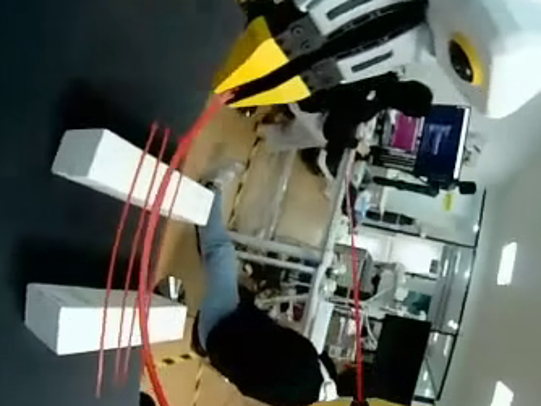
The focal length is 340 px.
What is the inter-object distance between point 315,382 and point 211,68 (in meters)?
1.240

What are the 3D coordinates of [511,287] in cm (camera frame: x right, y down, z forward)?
(299.6, 101.2, 342.6)

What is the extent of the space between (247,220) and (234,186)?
0.349m

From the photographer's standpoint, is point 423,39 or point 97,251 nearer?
point 423,39

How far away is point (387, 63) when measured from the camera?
188mm

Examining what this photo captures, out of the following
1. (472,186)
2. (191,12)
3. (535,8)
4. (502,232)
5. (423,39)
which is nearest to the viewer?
(535,8)

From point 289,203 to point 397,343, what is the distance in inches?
68.90

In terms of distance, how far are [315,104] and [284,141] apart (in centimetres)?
51.0

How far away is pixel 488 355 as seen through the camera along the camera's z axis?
11.514 ft

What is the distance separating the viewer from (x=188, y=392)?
2.109m

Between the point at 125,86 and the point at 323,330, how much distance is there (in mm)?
1968

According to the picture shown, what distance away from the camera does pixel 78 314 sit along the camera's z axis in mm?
375

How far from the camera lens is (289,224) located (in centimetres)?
348.1

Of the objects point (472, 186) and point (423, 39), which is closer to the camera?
point (423, 39)

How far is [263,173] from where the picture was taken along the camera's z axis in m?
2.693

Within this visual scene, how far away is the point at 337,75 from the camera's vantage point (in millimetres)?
191

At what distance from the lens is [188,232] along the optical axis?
2.008 meters

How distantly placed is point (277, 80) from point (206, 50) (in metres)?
0.561

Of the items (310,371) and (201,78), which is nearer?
(201,78)

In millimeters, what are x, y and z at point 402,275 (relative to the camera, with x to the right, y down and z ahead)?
(1211, 668, 2935)

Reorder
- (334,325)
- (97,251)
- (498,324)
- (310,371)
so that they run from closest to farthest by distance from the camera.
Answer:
1. (97,251)
2. (310,371)
3. (334,325)
4. (498,324)

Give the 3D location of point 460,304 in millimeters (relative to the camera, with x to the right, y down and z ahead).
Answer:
(3286, 1758, 5098)

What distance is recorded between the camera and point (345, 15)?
0.502ft
